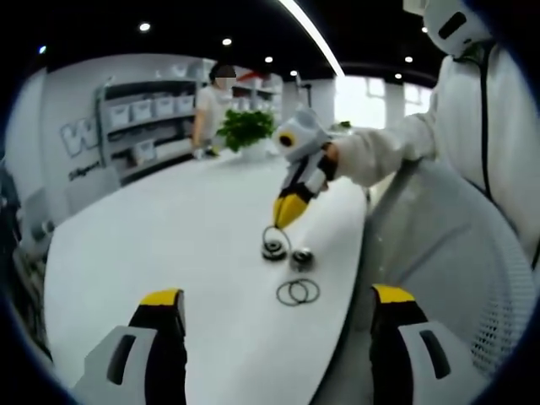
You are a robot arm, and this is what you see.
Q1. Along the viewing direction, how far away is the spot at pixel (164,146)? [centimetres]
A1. Its depth is about 210 centimetres.

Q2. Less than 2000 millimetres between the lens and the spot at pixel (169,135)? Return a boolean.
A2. false

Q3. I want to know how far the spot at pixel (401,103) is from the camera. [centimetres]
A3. Around 334 centimetres.

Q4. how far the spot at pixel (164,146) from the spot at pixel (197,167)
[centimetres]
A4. Close to 170 centimetres.

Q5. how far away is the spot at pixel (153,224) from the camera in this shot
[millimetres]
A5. 410 millimetres or so.

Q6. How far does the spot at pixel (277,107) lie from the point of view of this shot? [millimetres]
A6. 4187 millimetres.

